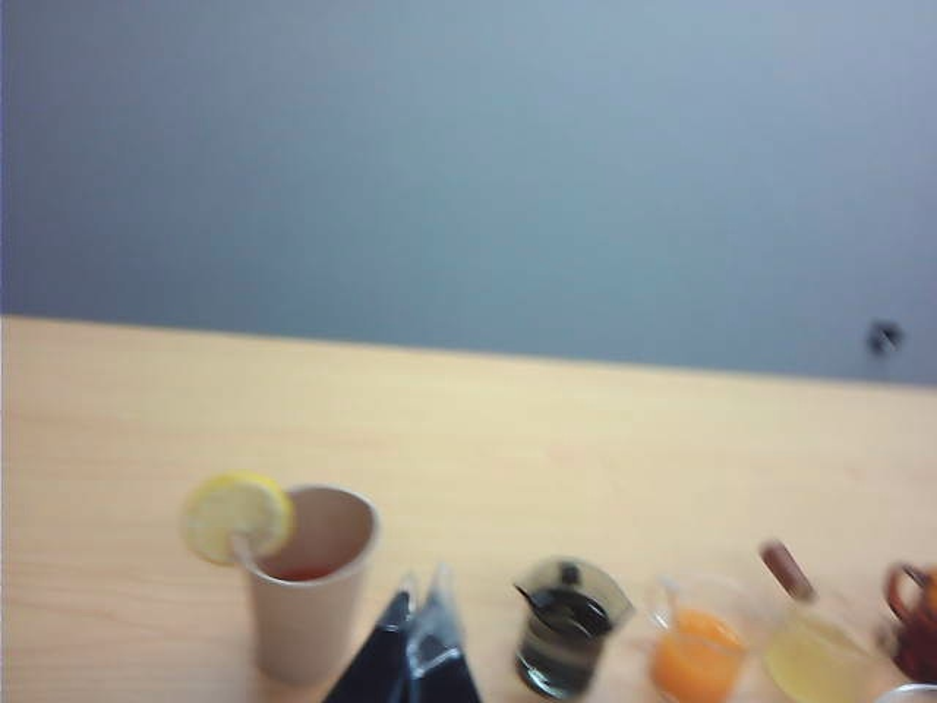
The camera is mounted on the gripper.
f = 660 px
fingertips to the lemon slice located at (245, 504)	27.6 cm.
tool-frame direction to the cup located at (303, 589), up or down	Down.
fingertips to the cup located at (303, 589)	25.6 cm.
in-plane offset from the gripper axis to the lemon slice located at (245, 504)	11.4 cm to the left, 15.6 cm down.
